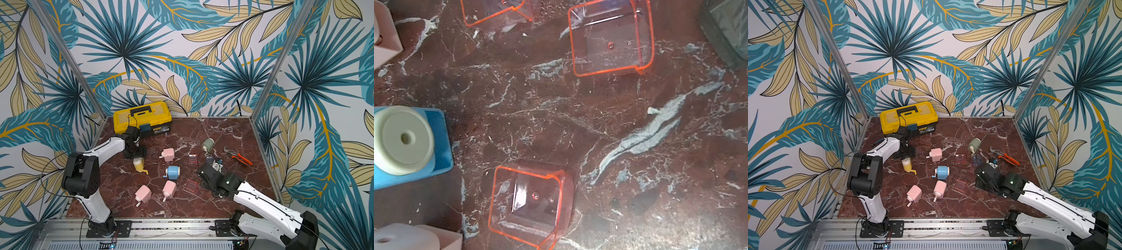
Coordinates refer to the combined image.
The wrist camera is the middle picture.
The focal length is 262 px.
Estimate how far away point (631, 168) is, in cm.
21.8
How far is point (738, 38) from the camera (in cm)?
19.9
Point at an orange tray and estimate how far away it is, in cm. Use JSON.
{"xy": [530, 204], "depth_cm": 23.8}
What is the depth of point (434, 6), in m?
0.27
